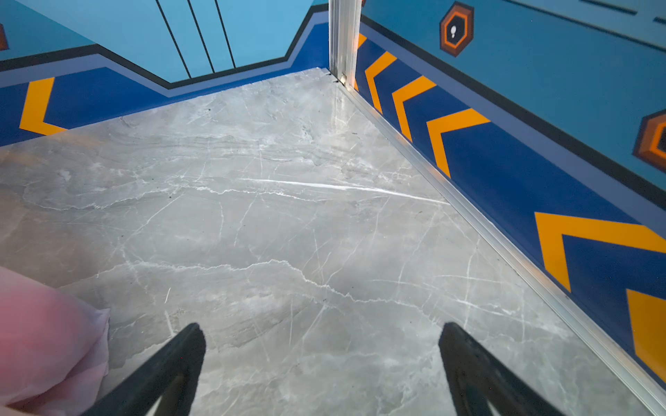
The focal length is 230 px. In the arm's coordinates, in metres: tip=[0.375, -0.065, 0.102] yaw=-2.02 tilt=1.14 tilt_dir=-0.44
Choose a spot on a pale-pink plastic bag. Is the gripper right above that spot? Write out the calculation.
Pale-pink plastic bag: at (54, 331)
Where the gripper would land: (325, 363)
Error right in the picture ≈ -0.174 m
Error up in the picture ≈ 0.013 m
Picture right, in the arm's axes = (cos(yaw), sin(yaw)) = (cos(-2.02), sin(-2.02)) = (-0.434, -0.901)
Picture up, in the arm's axes = (-sin(yaw), cos(yaw)) = (0.901, -0.434)
Move = error right · picture right + error up · picture up = -0.174 · (-0.434, -0.901) + 0.013 · (0.901, -0.434) = (0.087, 0.151) m
Target = tip + move = (0.375, -0.065) + (0.087, 0.151) = (0.462, 0.086) m
Length of the move = √(0.087² + 0.151²) = 0.174 m
Lined up (within 0.02 m)? 0.174 ≥ 0.02, so no
